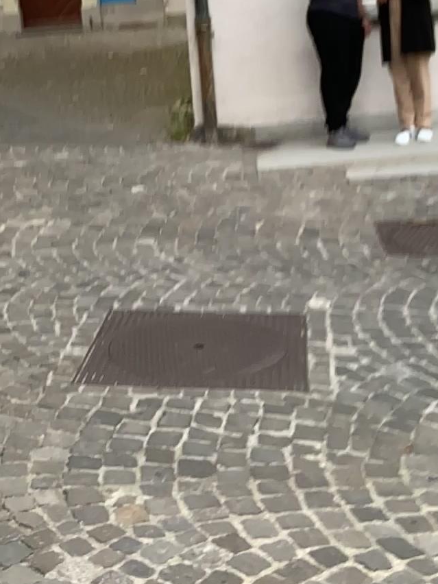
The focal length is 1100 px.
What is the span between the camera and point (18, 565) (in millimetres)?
2721

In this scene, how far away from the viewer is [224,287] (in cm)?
478

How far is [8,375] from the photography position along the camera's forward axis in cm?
389

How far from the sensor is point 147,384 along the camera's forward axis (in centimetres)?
381

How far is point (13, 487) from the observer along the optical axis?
122 inches

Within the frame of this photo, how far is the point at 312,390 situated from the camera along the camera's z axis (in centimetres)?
378

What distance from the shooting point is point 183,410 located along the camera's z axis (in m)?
3.62
